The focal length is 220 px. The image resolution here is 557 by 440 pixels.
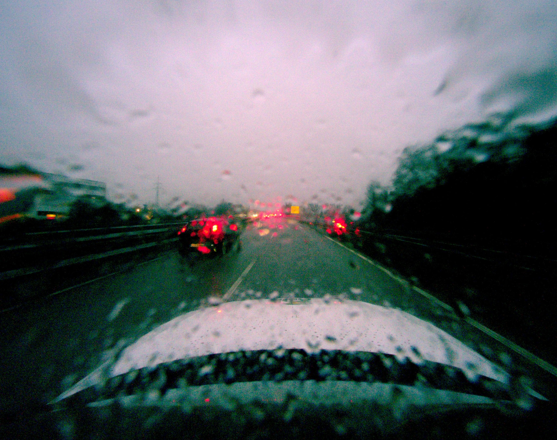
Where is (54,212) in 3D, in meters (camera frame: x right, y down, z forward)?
(-72.22, -2.59, 76.19)

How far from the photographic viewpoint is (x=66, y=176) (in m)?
78.8

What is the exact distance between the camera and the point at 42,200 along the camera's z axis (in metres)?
73.1

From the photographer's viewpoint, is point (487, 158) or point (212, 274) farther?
point (487, 158)

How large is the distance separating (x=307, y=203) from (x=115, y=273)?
64.4 m

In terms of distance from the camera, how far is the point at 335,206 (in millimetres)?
73751

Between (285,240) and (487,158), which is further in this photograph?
(285,240)

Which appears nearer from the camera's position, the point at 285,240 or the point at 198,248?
the point at 198,248

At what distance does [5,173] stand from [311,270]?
10177 centimetres

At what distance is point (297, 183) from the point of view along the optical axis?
68505 millimetres

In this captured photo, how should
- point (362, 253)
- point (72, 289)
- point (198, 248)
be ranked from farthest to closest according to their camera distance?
point (362, 253), point (198, 248), point (72, 289)

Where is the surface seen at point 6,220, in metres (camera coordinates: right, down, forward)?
(-23.65, 0.02, 20.78)

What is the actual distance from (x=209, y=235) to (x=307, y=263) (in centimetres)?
328

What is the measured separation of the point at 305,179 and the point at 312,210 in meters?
9.89

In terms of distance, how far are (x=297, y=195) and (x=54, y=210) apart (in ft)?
259

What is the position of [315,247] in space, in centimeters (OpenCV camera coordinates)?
(173, 125, 1022)

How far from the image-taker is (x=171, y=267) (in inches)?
270

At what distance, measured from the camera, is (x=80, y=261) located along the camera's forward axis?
26.8 ft

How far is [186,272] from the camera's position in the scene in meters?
6.81

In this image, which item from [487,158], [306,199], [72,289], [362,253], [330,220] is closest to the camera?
[72,289]

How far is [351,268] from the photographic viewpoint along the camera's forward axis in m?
6.20

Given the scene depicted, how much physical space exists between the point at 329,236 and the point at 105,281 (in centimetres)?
1199

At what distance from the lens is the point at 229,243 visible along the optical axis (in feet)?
32.7
